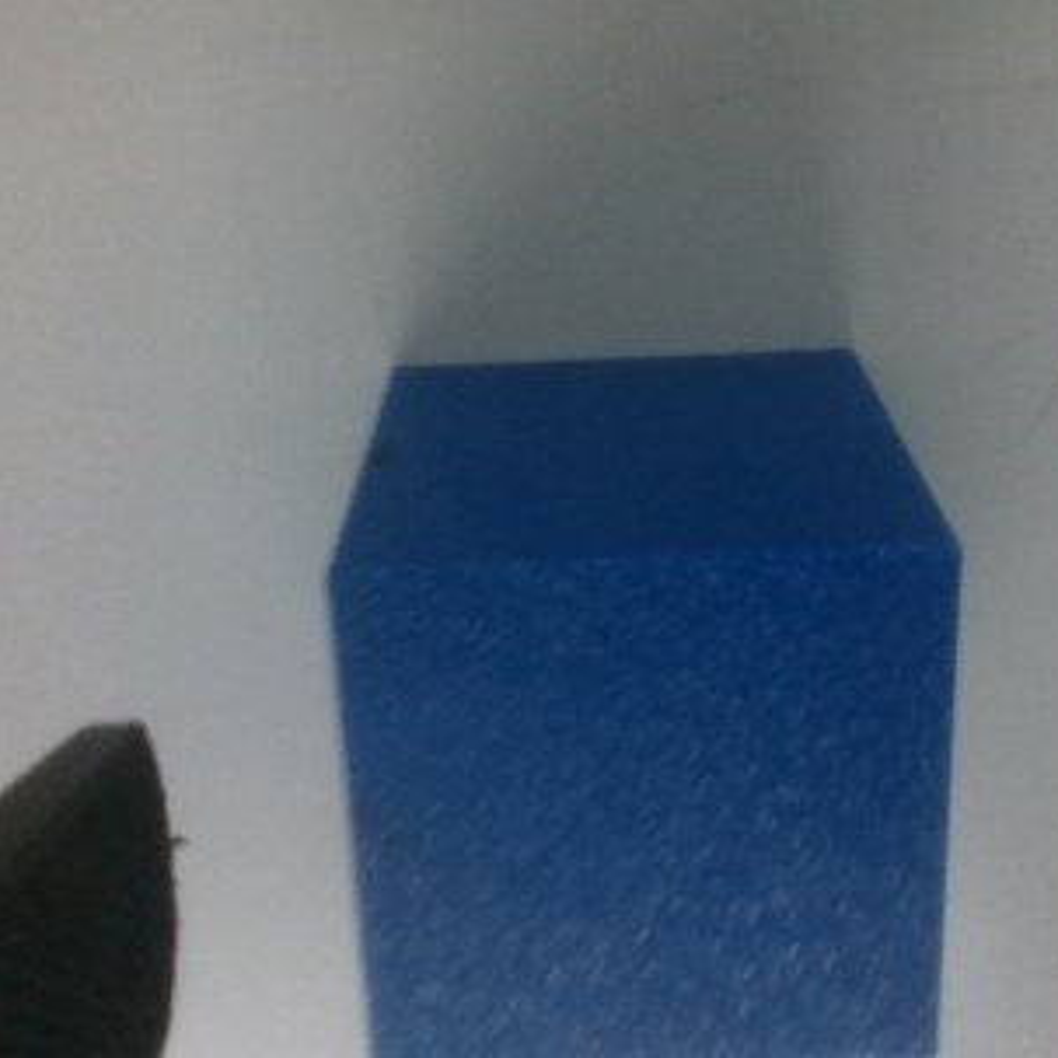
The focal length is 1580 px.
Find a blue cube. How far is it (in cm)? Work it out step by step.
Pixel: (647, 567)
Opposite edges: (343, 705), (951, 705)
Size in pixels = 951 - 343 = 608 px
Actual size: about 4.9 cm
Distance = focal length * actual size / size in pixels = 1580 * 4.9 / 608 = 12.7 cm
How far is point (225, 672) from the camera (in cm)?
18.0
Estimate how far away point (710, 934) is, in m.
0.130
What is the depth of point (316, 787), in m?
0.184
